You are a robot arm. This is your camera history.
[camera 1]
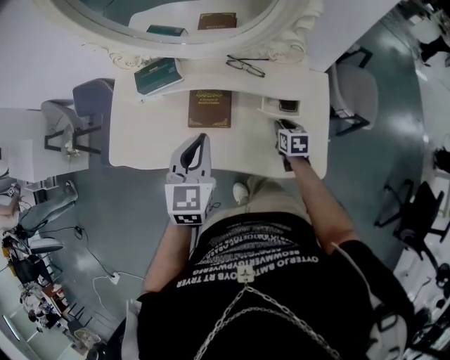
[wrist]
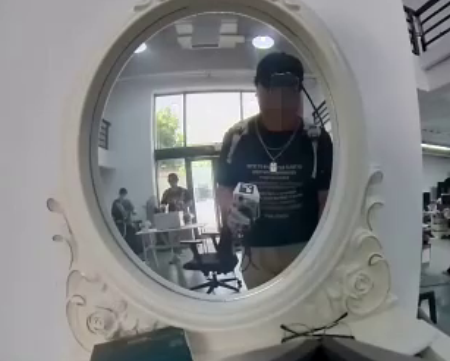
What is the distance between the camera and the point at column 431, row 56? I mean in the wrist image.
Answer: Estimated at 184.0 centimetres.
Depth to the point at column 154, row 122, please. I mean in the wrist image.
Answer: I'd say 43.3 centimetres.
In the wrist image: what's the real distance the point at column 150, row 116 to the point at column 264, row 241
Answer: Straight line: 31.0 centimetres.
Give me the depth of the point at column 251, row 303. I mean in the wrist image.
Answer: It's roughly 36.6 centimetres from the lens.
